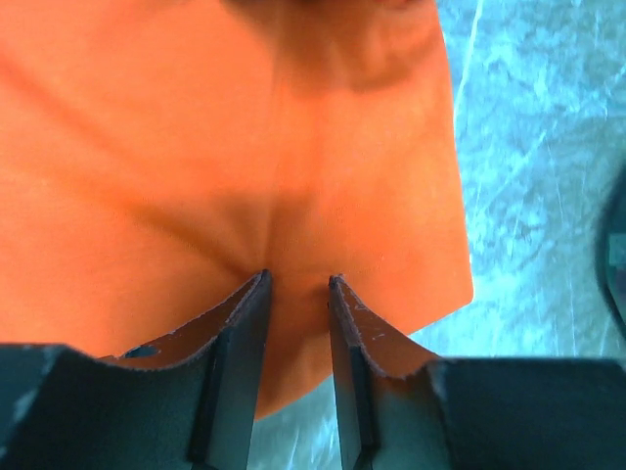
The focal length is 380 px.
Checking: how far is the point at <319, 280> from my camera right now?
~159 mm
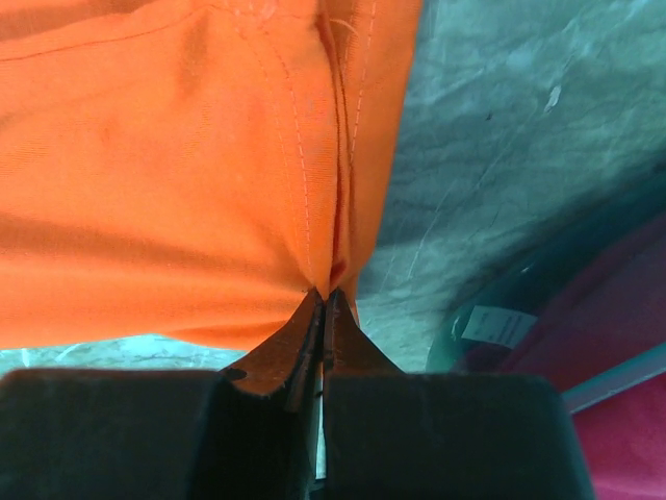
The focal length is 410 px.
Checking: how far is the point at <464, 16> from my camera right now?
~114 mm
